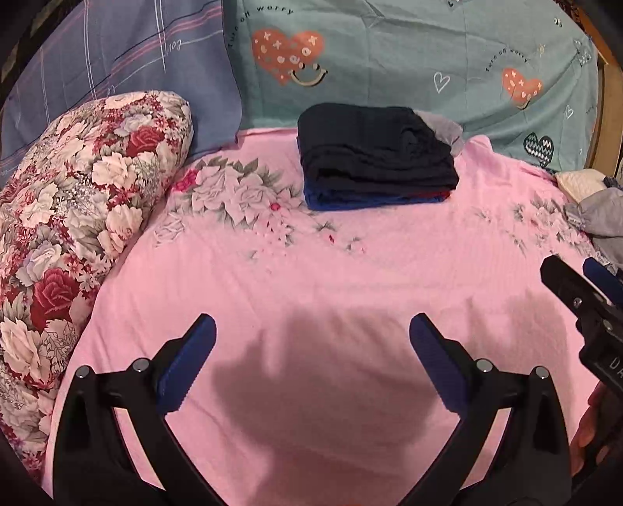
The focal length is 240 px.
Q: Is it the pink floral bedsheet at 312,265 or the teal heart-print sheet at 389,70 that's closer to the camera?
A: The pink floral bedsheet.
Q: Taking depth into account, what's the distance between the teal heart-print sheet at 389,70 and the pink floral bedsheet at 312,265? Spell it out.
A: Forty-three centimetres.
Q: Quick one: depth of the spot at pixel 360,142? Spell it out.
A: Twenty-seven centimetres.
Q: Does the spot at pixel 134,208 or the spot at pixel 277,48 sit farther from the camera?
A: The spot at pixel 277,48.
Q: Could you tell me how far apart the spot at pixel 360,142 and the spot at pixel 134,208 really are? Spell it out.
A: Thirty-two centimetres.
